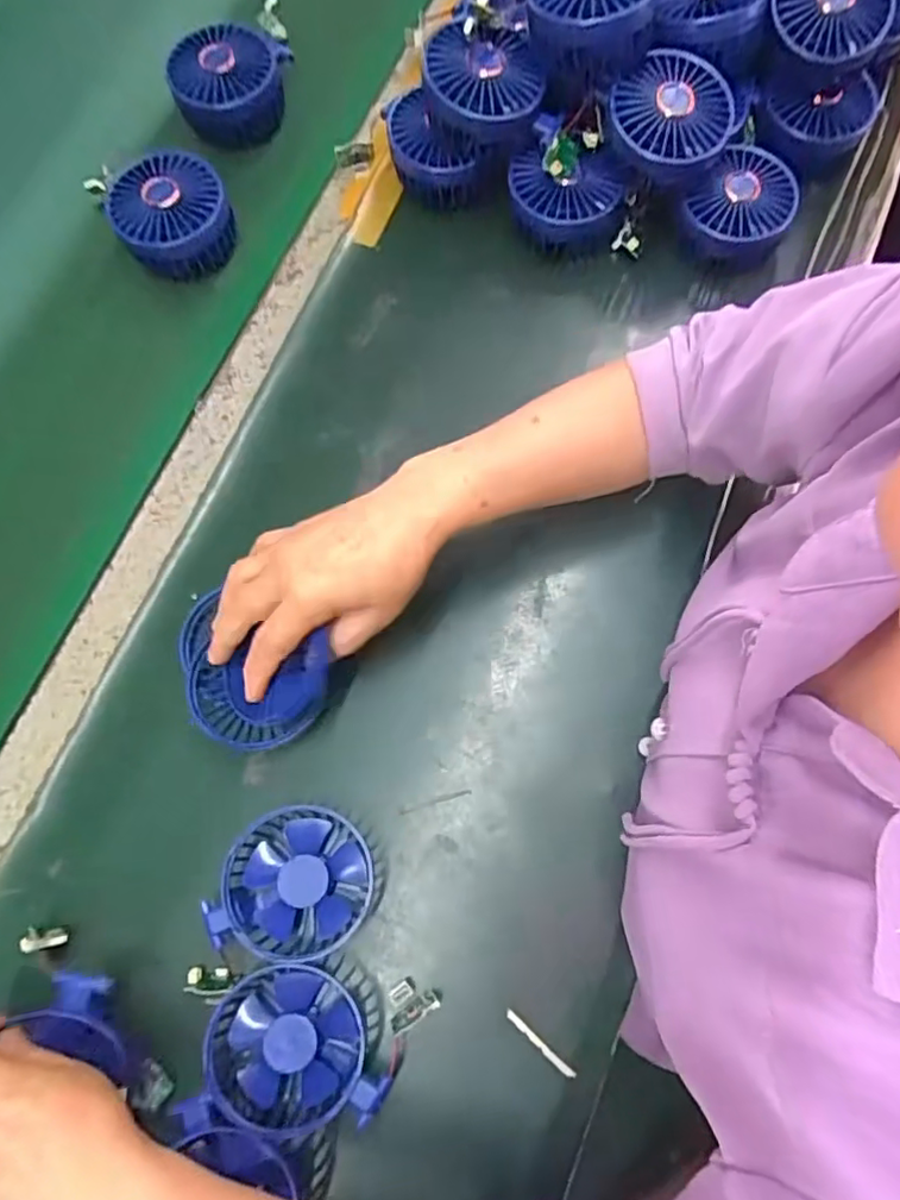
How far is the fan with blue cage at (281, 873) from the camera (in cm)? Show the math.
Edge pixels: (201, 903), (377, 903)
Real size ~ 11.0 cm
Size in pixels = 377 - 201 = 176 px
Focal length ~ 670 px
Distance = focal length * real size / size in pixels = 670 * 11.0 / 176 = 41.9 cm
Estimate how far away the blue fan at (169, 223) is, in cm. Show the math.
Edge pixels: (105, 215), (235, 216)
Real size ~ 10.2 cm
Size in pixels = sqrt((235 - 105)**2 + (216 - 215)**2) = 130 px
Distance = focal length * real size / size in pixels = 670 * 10.2 / 130 = 52.6 cm
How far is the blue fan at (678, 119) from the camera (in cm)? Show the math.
Edge pixels: (669, 48), (669, 190)
Real size ~ 10.3 cm
Size in pixels = 190 - 48 = 142 px
Distance = focal length * real size / size in pixels = 670 * 10.3 / 142 = 48.6 cm
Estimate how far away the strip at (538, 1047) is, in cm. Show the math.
Edge pixels: (506, 1011), (574, 1080)
Real size ~ 6.0 cm
Size in pixels = sqrt((574 - 506)**2 + (1080 - 1011)**2) = 97 px
Distance = focal length * real size / size in pixels = 670 * 6.0 / 97 = 41.4 cm
